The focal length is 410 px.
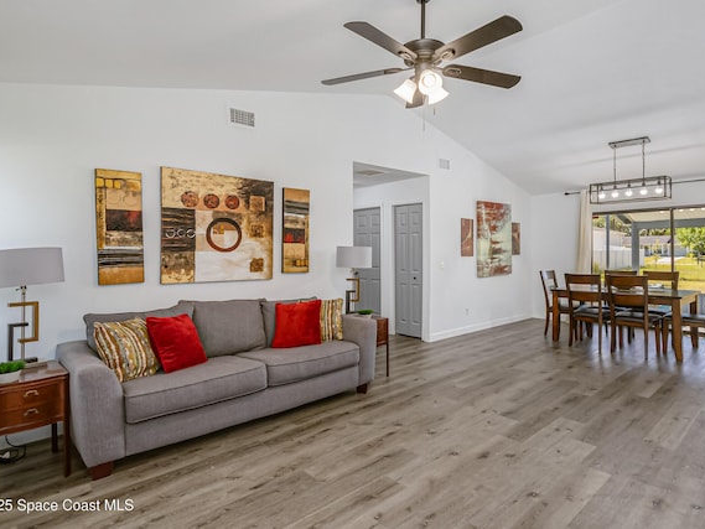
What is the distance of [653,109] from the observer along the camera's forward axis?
4.55m

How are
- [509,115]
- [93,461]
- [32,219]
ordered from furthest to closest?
[509,115], [32,219], [93,461]

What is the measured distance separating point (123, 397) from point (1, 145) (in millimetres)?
1990

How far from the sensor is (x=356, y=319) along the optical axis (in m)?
3.88

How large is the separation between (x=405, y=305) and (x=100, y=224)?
14.0 ft

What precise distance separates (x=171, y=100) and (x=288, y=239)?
1653mm

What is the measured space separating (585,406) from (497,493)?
1689mm

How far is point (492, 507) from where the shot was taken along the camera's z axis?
2122mm

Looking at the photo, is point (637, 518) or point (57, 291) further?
point (57, 291)

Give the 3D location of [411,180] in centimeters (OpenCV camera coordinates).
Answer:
(90, -126, 615)

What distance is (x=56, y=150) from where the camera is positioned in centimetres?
314

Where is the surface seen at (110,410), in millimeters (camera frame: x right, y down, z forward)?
(-1400, 849, 2439)

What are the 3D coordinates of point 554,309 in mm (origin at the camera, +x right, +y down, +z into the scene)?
(2973, 655, 5981)

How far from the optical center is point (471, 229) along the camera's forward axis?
6.62 m

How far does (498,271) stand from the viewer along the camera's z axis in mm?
7173

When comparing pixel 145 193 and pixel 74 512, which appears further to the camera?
pixel 145 193

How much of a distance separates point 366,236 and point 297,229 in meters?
2.64

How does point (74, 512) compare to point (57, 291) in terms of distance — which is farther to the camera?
point (57, 291)

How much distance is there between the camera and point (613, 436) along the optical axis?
289cm

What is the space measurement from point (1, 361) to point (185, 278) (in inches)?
53.2

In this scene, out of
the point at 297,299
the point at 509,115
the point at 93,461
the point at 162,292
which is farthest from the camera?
the point at 509,115

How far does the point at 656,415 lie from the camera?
324 centimetres

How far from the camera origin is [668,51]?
3642mm
